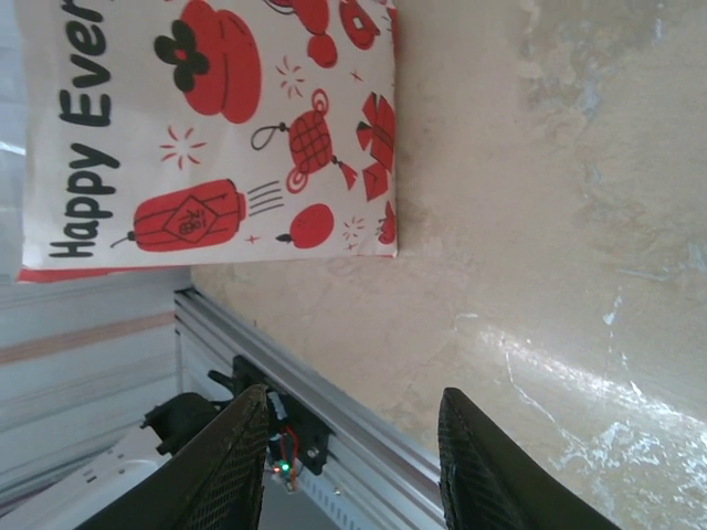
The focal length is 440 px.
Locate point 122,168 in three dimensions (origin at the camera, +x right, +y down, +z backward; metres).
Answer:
(-0.105, -0.043, -0.199)

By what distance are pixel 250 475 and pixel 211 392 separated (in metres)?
0.69

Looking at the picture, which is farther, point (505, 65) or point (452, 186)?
point (452, 186)

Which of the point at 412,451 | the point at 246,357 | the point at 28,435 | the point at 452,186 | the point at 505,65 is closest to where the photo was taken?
the point at 505,65

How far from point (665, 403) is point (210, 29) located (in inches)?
12.60

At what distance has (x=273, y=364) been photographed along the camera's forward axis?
563 millimetres

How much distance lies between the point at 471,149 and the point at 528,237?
0.250ft

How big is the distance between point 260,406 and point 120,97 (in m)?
0.16

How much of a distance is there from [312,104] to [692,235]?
224 mm

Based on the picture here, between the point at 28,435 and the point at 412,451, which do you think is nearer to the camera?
the point at 412,451

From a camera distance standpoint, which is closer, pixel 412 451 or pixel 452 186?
pixel 452 186

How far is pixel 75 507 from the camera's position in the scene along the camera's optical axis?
395mm

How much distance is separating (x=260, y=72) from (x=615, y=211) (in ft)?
0.71

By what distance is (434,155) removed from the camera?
338 millimetres

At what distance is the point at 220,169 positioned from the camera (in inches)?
9.06

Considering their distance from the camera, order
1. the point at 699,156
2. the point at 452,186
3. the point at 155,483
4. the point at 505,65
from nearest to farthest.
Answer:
1. the point at 155,483
2. the point at 699,156
3. the point at 505,65
4. the point at 452,186

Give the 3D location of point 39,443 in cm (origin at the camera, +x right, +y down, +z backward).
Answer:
(-49.3, 28.6, -68.2)

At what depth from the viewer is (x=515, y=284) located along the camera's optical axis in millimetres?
306

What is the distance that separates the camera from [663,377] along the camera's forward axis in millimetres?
249

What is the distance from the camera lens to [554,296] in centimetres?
28.7

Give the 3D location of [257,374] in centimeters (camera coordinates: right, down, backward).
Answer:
(-12.5, 15.1, -58.5)

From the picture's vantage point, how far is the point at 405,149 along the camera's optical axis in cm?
35.7

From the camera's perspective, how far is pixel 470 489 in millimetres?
76
